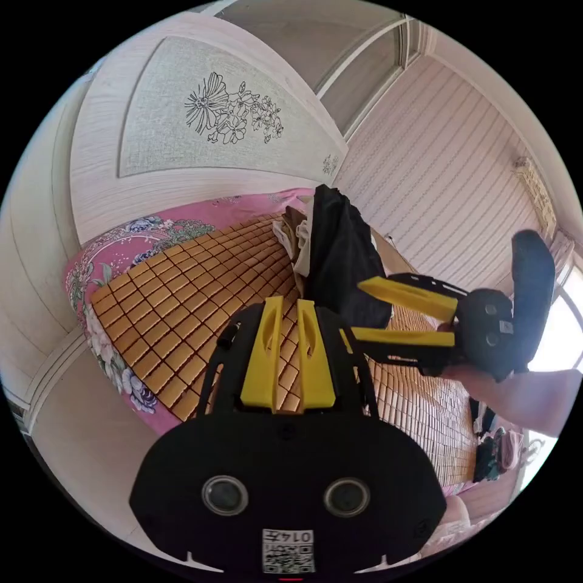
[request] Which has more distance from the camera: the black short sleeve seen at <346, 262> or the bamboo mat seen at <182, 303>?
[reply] the black short sleeve
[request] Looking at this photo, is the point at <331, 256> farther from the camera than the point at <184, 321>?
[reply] yes
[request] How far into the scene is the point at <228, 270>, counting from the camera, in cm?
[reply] approx. 34.2cm
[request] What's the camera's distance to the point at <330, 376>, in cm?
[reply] approx. 7.0cm
